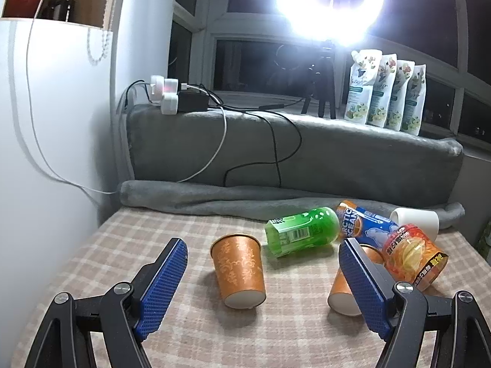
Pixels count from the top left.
Query: For a two-finger grasp, how wide is the green bottle? In cm, please. Tell me briefly.
Result: Something like 5.7 centimeters.
Query: I want to know how far the white roll located at 426,219 is from the camera. In cm, please. Tell me briefly.
Result: That's 36.9 centimeters.
Query: Estimate depth: the orange paper cup located at 235,253. In cm, please. Tell me briefly.
Result: Close to 28.0 centimeters.
Query: How much distance separates the camera from the green bottle? In cm, please. Tell me briefly.
Result: Somewhere near 36.3 centimeters.
Query: The white roll located at 426,219 from the green bottle located at 315,228, distance? In cm, please. Tell me briefly.
Result: I get 23.4 centimeters.
